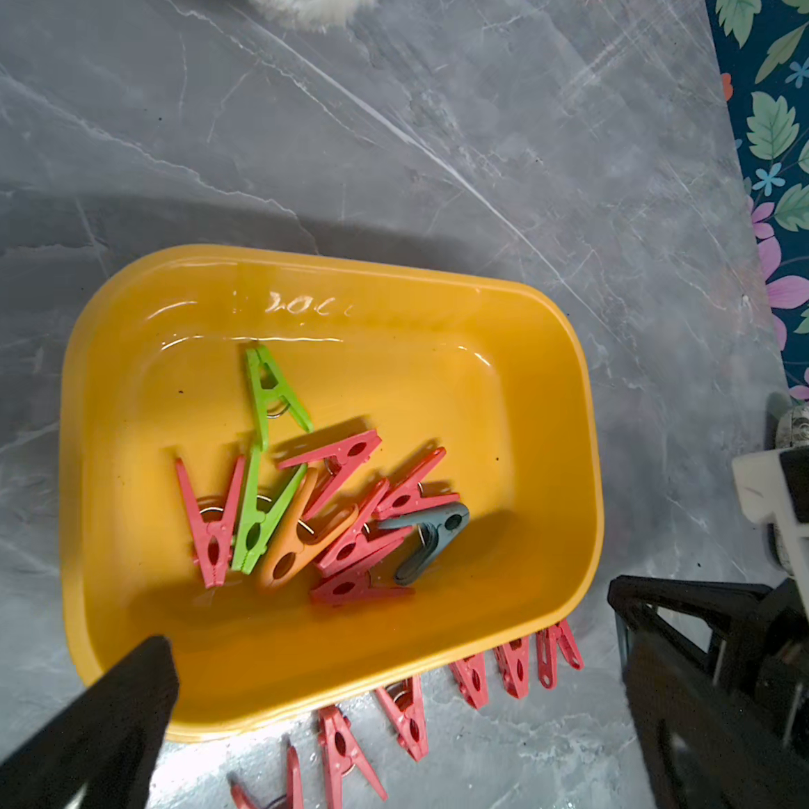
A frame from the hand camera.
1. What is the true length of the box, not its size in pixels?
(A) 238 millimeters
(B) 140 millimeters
A
